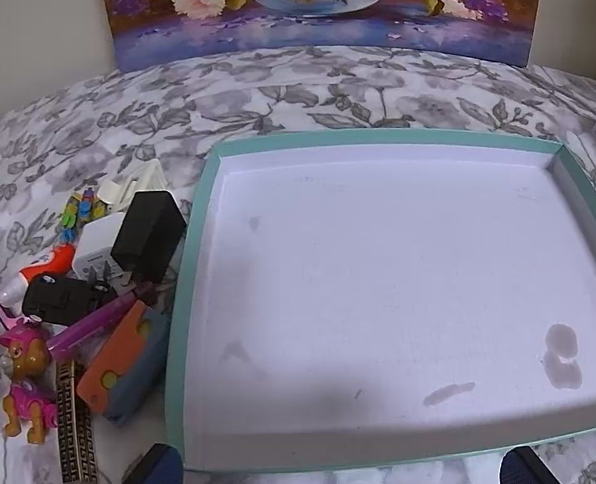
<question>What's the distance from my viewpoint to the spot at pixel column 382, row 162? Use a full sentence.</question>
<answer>The spot at pixel column 382, row 162 is at a depth of 29.6 cm.</answer>
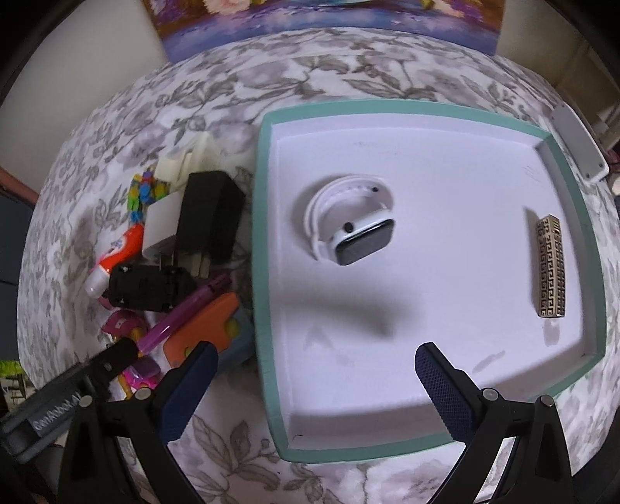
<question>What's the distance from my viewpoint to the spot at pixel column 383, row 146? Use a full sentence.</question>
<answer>The spot at pixel column 383, row 146 is at a depth of 15.9 cm.</answer>
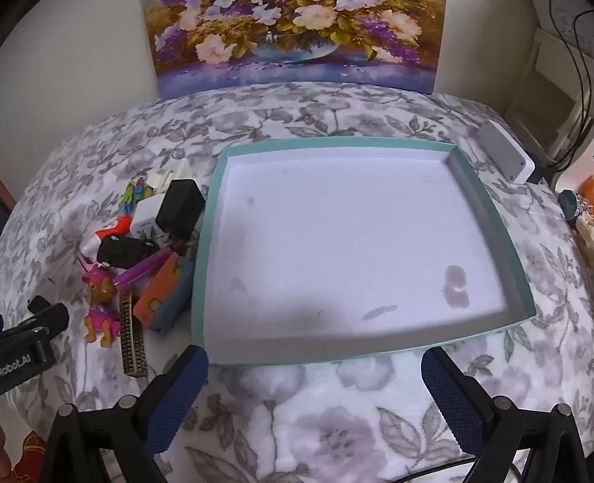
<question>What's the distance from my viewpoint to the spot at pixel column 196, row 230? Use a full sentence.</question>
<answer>The spot at pixel column 196, row 230 is at a depth of 25.3 cm.</answer>
